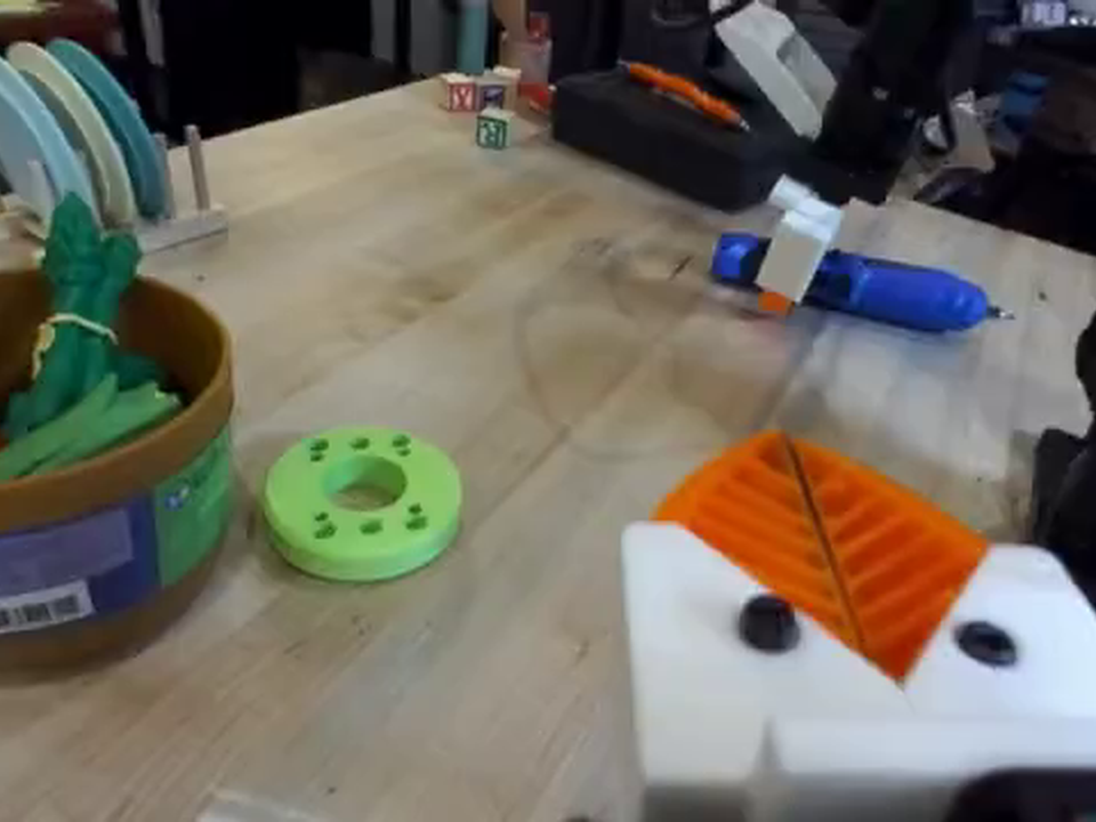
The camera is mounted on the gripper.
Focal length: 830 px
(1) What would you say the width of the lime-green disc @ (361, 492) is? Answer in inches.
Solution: Roughly 3.3 in
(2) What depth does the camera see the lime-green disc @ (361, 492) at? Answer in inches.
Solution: Roughly 15.7 in
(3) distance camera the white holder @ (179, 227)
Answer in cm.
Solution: Roughly 56.6 cm
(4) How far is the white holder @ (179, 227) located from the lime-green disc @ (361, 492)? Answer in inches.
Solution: Roughly 11.4 in
